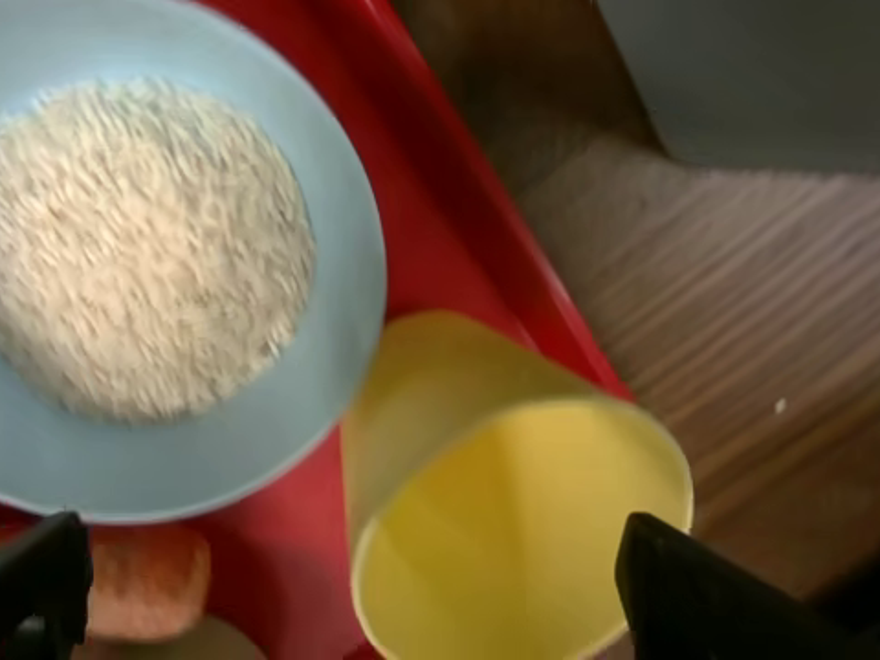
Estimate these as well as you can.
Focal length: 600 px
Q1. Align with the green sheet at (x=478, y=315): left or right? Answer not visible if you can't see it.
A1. not visible

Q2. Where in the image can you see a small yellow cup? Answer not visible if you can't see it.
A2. (x=523, y=495)

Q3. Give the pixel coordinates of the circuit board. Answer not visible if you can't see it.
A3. not visible

